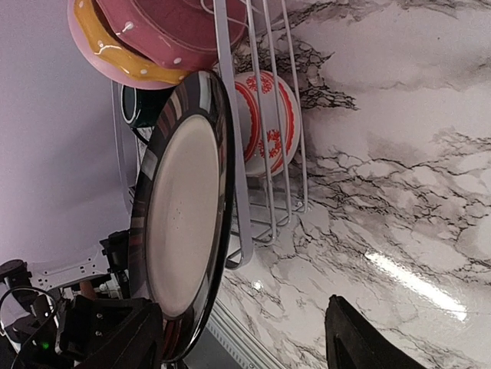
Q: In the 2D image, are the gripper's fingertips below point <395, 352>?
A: No.
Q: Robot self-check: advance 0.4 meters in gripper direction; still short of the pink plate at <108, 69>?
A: no
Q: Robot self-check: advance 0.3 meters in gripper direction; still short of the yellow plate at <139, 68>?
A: no
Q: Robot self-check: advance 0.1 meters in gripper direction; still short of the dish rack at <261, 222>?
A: yes
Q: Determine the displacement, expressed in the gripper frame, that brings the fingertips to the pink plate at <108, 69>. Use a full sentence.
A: You'd move 13.3 centimeters to the left, 8.8 centimeters up and 19.2 centimeters forward.
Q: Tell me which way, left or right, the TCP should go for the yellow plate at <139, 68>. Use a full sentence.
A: In this image, the yellow plate at <139, 68> sits on the gripper's left.
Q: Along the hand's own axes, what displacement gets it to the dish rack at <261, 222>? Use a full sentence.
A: It's 2.7 centimeters to the right, 10.5 centimeters down and 21.3 centimeters forward.
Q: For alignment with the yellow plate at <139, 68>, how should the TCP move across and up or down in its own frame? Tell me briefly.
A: You'd move 9.8 centimeters to the left and 8.5 centimeters up.
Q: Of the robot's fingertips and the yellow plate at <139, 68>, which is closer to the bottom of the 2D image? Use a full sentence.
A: The robot's fingertips are closer to the bottom edge than the yellow plate at <139, 68>.
